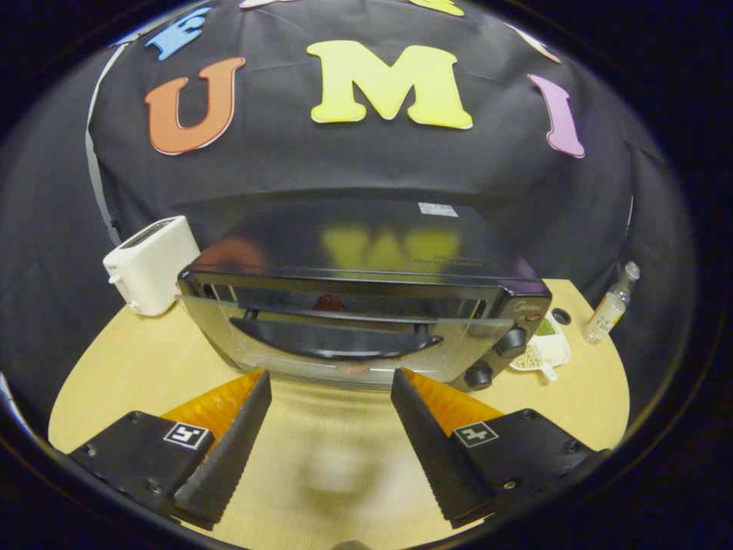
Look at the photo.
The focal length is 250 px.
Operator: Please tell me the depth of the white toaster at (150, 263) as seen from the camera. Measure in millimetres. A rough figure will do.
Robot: 319
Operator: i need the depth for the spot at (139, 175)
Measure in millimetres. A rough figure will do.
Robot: 400
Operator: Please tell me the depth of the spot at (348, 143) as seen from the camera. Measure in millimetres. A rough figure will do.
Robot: 442
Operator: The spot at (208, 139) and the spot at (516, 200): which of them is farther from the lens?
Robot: spot at (516, 200)
